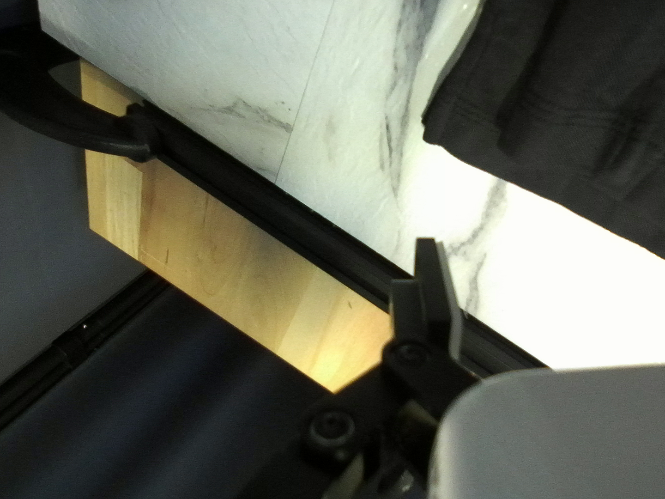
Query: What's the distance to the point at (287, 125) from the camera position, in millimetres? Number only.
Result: 250
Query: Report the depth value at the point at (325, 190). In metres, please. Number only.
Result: 0.262
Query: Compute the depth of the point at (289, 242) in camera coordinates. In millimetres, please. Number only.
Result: 282
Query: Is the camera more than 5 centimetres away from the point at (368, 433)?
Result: Yes
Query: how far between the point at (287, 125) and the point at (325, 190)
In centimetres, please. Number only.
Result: 3.7
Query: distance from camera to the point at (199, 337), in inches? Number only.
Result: 25.3
